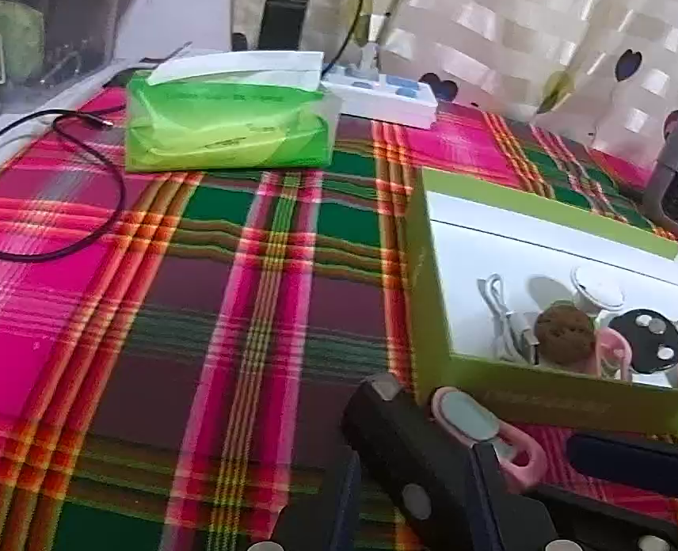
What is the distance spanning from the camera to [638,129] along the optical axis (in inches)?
19.99

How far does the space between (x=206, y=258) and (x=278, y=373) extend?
7.8 cm

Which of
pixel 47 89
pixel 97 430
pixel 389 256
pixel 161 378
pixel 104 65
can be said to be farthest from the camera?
pixel 104 65

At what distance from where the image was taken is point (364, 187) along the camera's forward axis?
1.040 feet

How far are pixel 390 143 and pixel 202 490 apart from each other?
0.307m

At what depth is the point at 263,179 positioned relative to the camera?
305 mm

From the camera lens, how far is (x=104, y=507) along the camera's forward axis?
0.437 feet

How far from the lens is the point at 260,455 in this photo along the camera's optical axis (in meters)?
0.160

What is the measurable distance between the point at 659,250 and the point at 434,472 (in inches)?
10.42

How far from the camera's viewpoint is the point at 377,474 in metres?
0.156

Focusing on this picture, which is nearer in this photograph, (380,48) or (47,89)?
(47,89)

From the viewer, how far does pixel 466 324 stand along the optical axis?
0.749 ft

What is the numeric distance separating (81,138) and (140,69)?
19.8cm

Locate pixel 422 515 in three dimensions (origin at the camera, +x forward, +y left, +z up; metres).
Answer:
(0.137, -0.025, -0.075)

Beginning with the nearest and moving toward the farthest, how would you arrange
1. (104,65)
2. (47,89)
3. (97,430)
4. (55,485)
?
(55,485) < (97,430) < (47,89) < (104,65)

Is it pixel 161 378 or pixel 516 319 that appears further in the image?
pixel 516 319

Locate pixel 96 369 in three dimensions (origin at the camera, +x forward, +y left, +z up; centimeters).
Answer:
(17.4, 9.8, -3.4)

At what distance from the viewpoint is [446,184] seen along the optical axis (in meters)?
0.280

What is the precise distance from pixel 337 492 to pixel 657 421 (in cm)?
17.8

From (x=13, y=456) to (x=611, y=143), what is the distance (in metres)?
0.650

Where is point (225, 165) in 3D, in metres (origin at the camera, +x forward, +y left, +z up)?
(0.295, 0.072, 0.069)

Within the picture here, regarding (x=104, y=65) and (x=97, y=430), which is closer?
(x=97, y=430)

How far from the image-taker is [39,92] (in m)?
0.361
